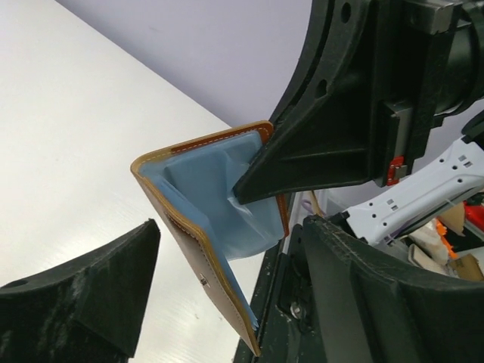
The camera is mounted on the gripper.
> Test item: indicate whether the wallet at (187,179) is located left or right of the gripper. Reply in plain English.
To center on the wallet at (187,179), the arm must translate left.
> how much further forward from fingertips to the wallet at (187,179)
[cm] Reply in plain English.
The axial distance from the jaws to the wallet at (187,179) is 2.9 cm.
